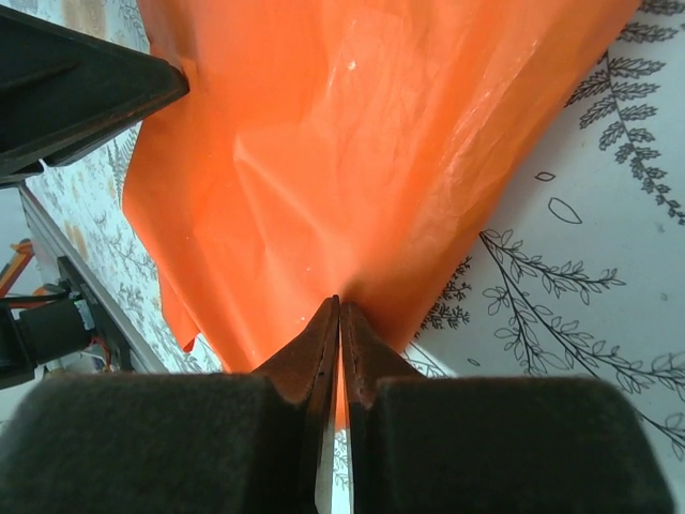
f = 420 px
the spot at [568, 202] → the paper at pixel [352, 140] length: 66 mm
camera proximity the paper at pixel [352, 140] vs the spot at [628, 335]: the spot at [628, 335]
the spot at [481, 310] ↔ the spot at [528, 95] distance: 58 mm
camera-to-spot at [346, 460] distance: 180 mm
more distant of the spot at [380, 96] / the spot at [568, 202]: the spot at [380, 96]
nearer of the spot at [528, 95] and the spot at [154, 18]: the spot at [528, 95]
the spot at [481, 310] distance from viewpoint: 121 mm
